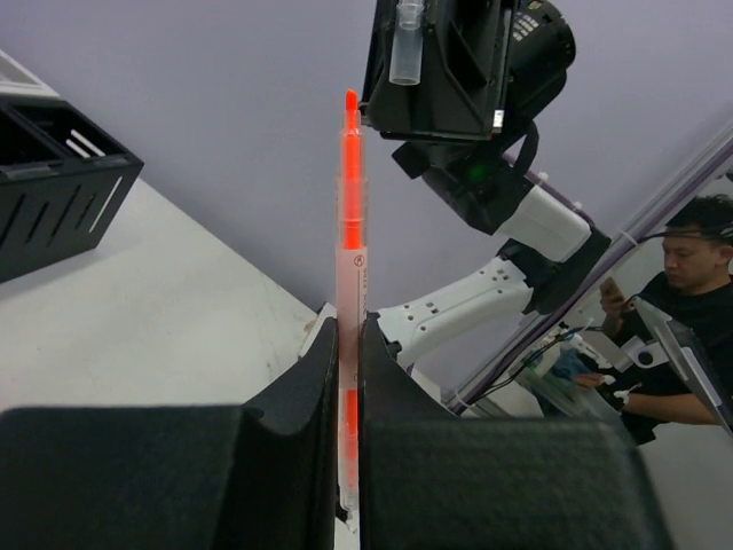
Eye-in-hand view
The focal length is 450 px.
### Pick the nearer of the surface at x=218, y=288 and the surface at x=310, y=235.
The surface at x=218, y=288.

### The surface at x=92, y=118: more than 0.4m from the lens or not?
Yep.

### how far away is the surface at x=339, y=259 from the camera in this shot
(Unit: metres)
0.14m.

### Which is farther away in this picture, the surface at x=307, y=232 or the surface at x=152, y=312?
The surface at x=307, y=232.

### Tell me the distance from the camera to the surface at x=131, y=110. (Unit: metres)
0.74m.

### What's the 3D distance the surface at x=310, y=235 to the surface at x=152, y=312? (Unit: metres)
0.32m.

